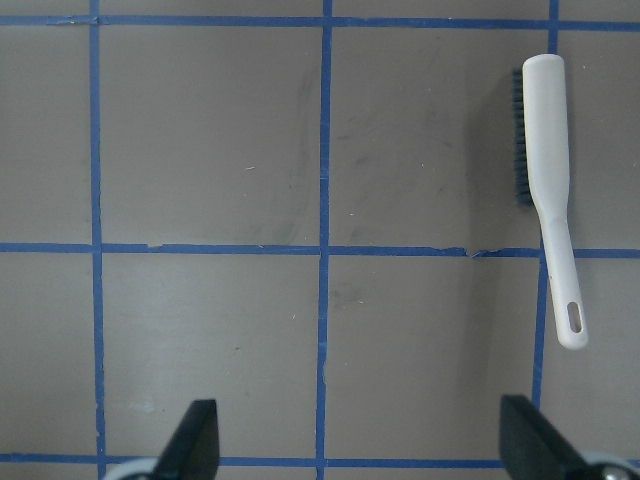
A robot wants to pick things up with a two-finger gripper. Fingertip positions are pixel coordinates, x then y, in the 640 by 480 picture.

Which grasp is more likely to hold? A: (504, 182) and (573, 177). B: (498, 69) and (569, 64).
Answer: A

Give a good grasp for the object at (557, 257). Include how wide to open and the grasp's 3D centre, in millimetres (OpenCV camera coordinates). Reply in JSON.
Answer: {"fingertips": [[507, 199], [575, 186]], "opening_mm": 70, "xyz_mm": [224, -50, 472]}

